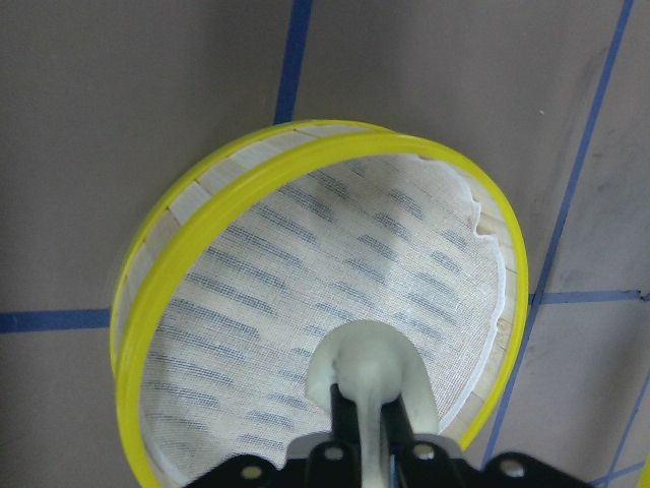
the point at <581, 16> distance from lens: 11.7 in
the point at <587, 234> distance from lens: 14.6 in
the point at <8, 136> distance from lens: 7.1 in
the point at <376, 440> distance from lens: 5.5 in
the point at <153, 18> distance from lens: 7.5 in
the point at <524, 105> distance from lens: 11.7 in
